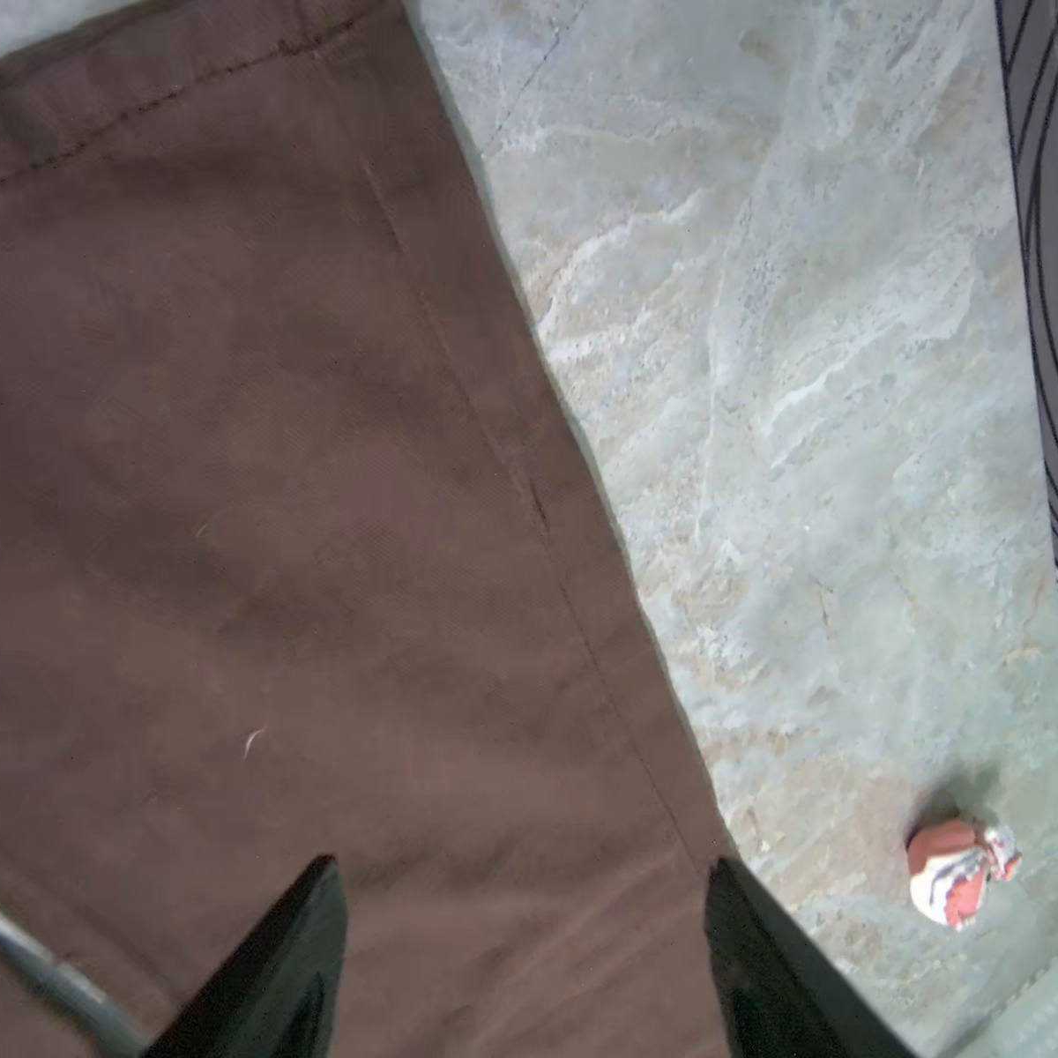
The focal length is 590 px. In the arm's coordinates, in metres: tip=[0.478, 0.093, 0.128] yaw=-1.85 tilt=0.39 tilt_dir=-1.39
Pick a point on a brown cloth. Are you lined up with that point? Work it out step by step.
Brown cloth: pixel (140, 475)
Spot straight below the gripper: (399, 606)
Error right in the picture ≈ -0.066 m
Error up in the picture ≈ 0.046 m
Picture right, in the arm's axes = (cos(yaw), sin(yaw)) = (cos(-1.85), sin(-1.85)) = (-0.276, -0.961)
Picture up, in the arm's axes = (-sin(yaw), cos(yaw)) = (0.961, -0.276)
Move = error right × picture right + error up × picture up = -0.066 × (-0.276, -0.961) + 0.046 × (0.961, -0.276) = (0.062, 0.051) m
Target = tip + move = (0.478, 0.093) + (0.062, 0.051) = (0.540, 0.144) m
Distance to move = √(0.062² + 0.051²) = 0.080 m
Lined up (within 0.02 m)? 0.080 ≥ 0.02, so no
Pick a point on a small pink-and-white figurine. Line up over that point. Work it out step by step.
Small pink-and-white figurine: pixel (963, 853)
Spot straight below the gripper: (399, 606)
Error right in the picture ≈ 0.282 m
Error up in the picture ≈ -0.161 m
Picture right, in the arm's axes = (cos(yaw), sin(yaw)) = (cos(-1.85), sin(-1.85)) = (-0.276, -0.961)
Picture up, in the arm's axes = (-sin(yaw), cos(yaw)) = (0.961, -0.276)
Move = error right × picture right + error up × picture up = 0.282 × (-0.276, -0.961) + (-0.161) × (0.961, -0.276) = (-0.233, -0.227) m
Target = tip + move = (0.478, 0.093) + (-0.233, -0.227) = (0.245, -0.134) m
Distance to move = √((-0.233)² + (-0.227)²) = 0.325 m
Already lined up (within 0.02 m)? 0.325 ≥ 0.02, so no
